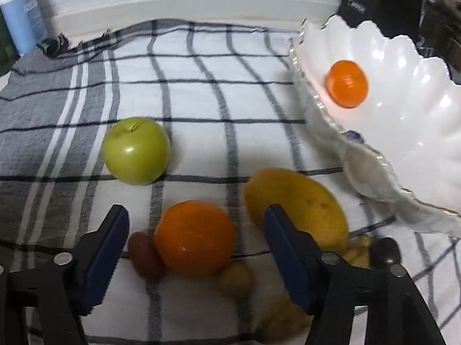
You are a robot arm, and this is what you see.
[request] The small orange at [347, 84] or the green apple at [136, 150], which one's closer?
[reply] green apple
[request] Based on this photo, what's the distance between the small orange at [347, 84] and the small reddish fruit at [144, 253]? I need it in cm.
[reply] 22.5
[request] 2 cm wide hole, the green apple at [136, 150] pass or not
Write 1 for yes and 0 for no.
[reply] 0
